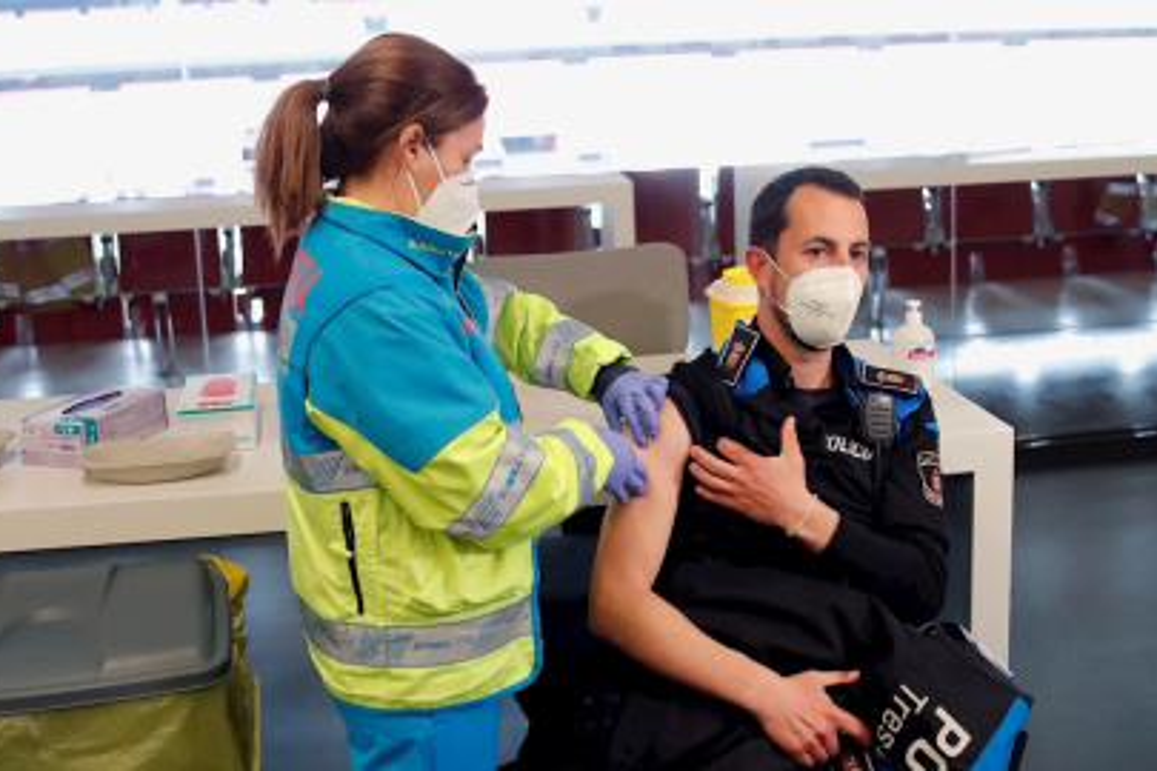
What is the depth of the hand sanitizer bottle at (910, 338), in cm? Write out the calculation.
Edge pixels: (915, 299), (915, 376)
Physical size ≈ 13.4 cm
Size in pixels = 376 - 299 = 77 px
Focal length ≈ 1650 px
Distance = focal length · physical size / size in pixels = 1650 · 13.4 / 77 = 287.1 cm
